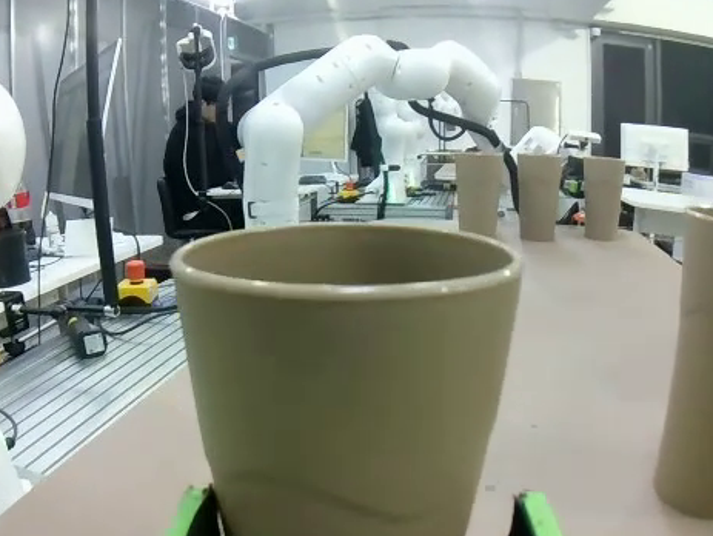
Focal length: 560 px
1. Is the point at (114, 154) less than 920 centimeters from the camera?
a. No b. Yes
b
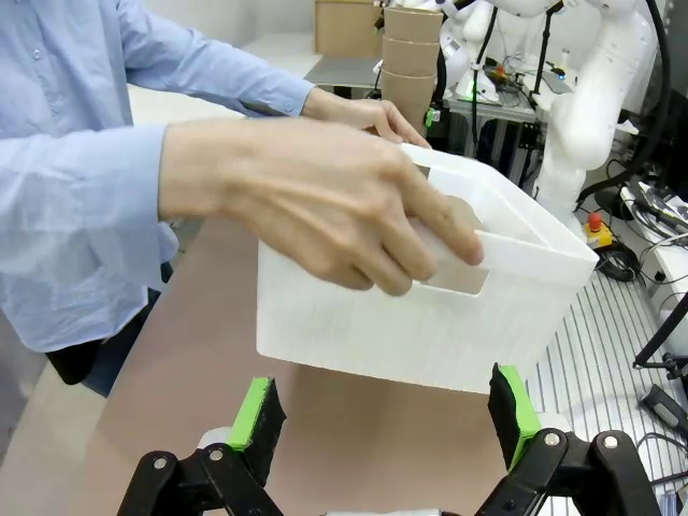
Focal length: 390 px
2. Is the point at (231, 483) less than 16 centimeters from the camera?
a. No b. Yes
b
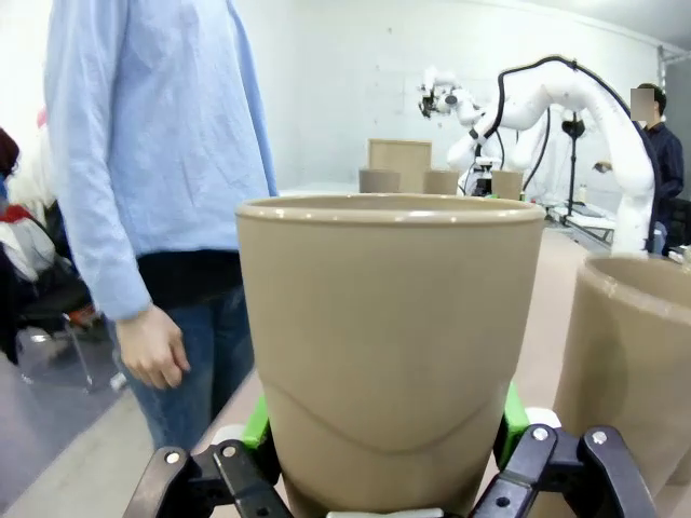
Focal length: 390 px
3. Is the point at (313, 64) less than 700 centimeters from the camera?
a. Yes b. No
a
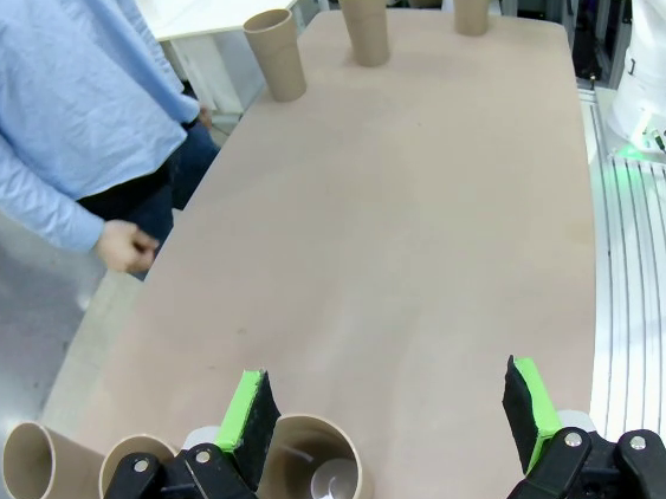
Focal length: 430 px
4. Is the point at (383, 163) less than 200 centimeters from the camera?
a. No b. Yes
b
